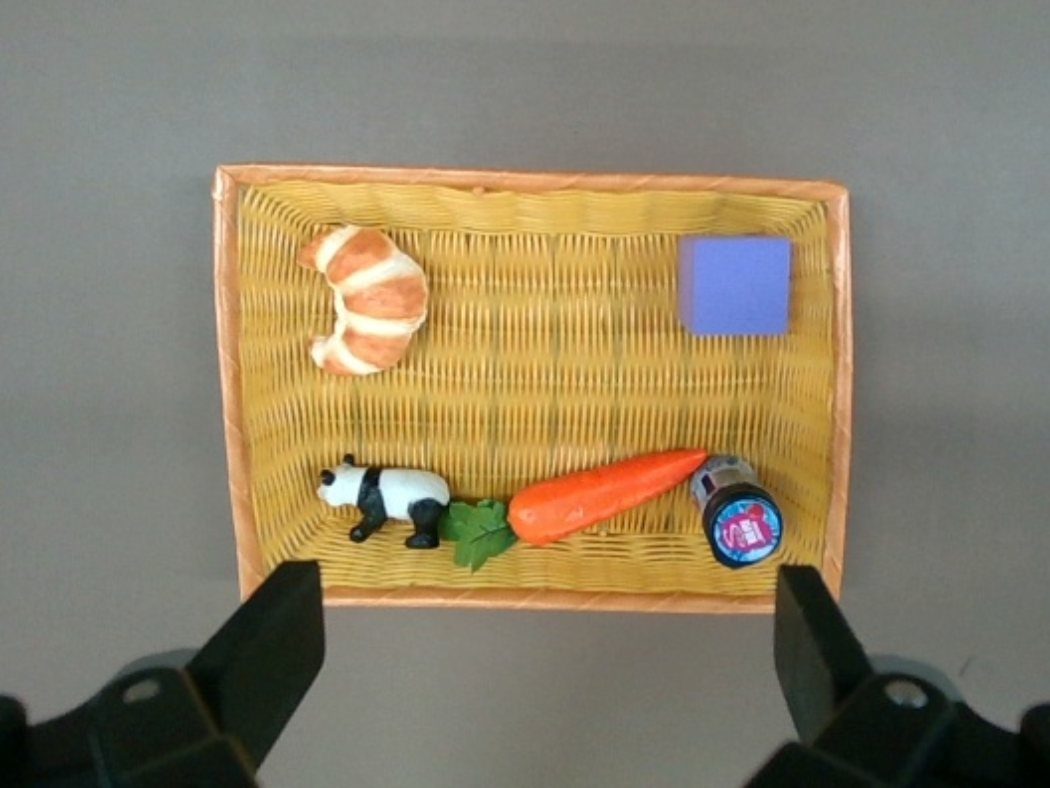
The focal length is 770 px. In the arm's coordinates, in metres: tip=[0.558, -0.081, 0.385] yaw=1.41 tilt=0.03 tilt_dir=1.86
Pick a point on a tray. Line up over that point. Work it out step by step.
Tray: pixel (233, 369)
Going straight down, the gripper lands at: (567, 367)
Error right in the image ≈ -0.209 m
Error up in the image ≈ 0.011 m
Image right, in the arm's axes = (cos(yaw), sin(yaw)) = (cos(1.41), sin(1.41)) = (0.160, 0.987)
Image up, in the arm's axes = (-sin(yaw), cos(yaw)) = (-0.987, 0.160)
Move = error right × image right + error up × image up = -0.209 × (0.160, 0.987) + 0.011 × (-0.987, 0.160) = (-0.044, -0.205) m
New position = tip + move = (0.558, -0.081) + (-0.044, -0.205) = (0.514, -0.286) m
Distance to move = √((-0.044)² + (-0.205)²) = 0.210 m
Lined up before moving (within 0.02 m)? 0.210 ≥ 0.02, so no
